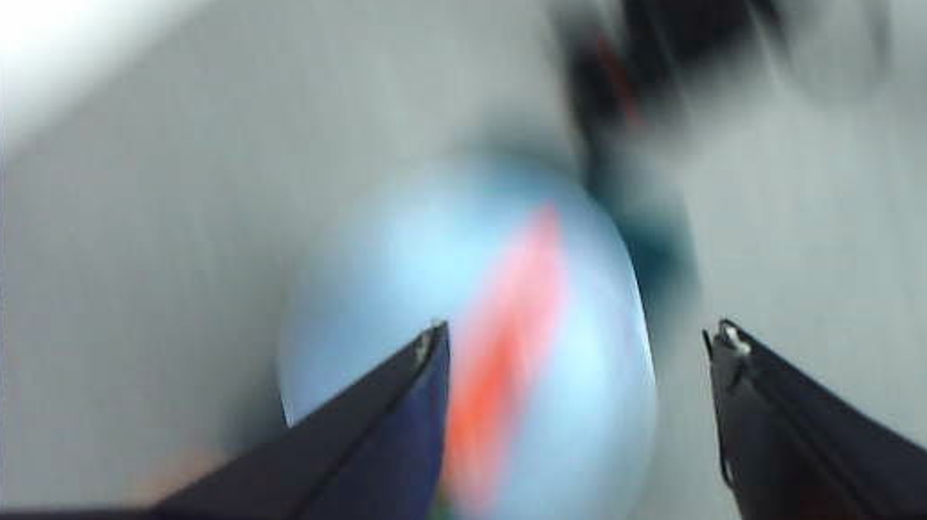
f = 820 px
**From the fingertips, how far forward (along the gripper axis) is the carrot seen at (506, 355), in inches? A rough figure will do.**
~12 inches

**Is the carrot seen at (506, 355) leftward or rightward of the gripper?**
Left

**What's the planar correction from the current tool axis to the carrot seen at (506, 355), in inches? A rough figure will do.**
2 inches to the left, 7 inches down

